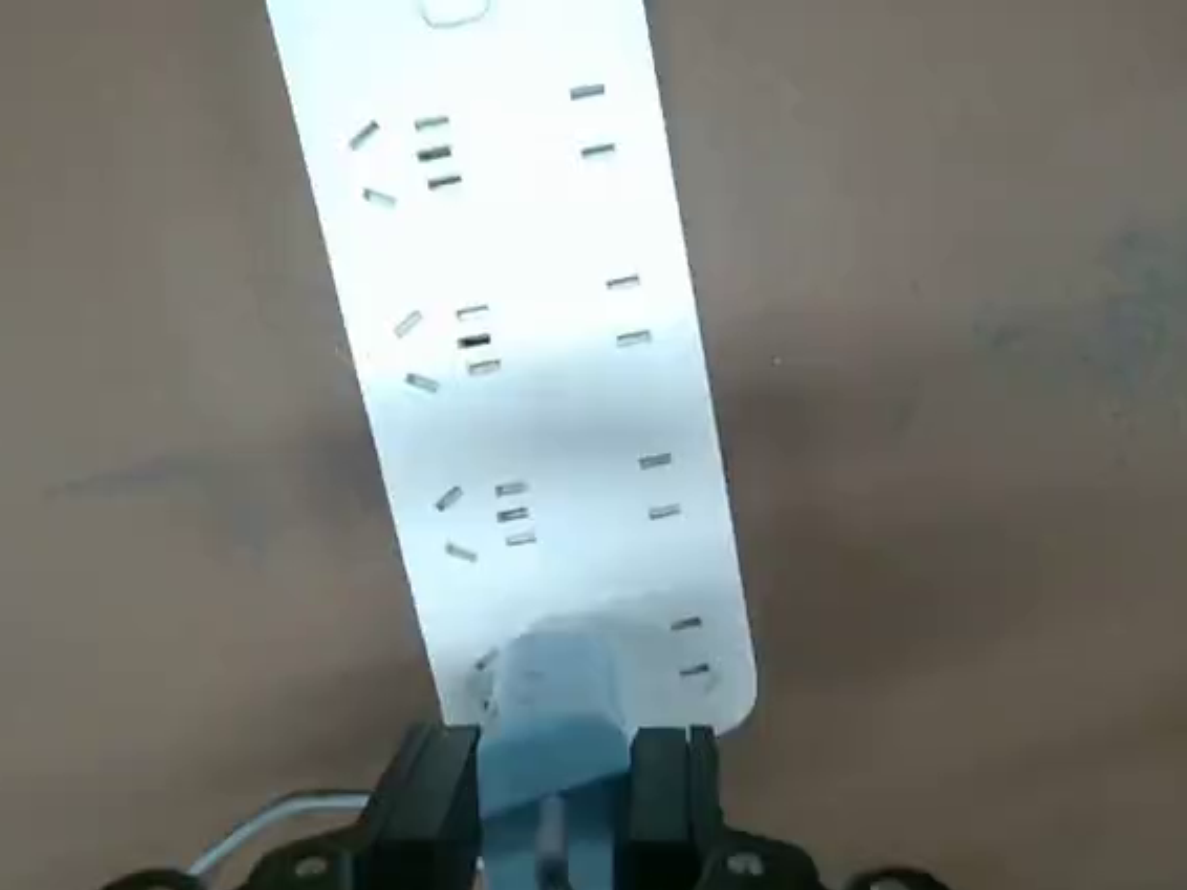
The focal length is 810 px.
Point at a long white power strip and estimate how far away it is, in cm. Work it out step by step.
Pixel: (483, 137)
Opposite edges: (361, 388), (696, 331)
Size in the image = sqrt((696 - 361)**2 + (388 - 331)**2) = 340 px
Real size ~ 7.9 cm
Depth = focal length * real size / size in the image = 810 * 7.9 / 340 = 18.8 cm
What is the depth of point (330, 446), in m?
0.215
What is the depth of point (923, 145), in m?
0.203
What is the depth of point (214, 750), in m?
0.231
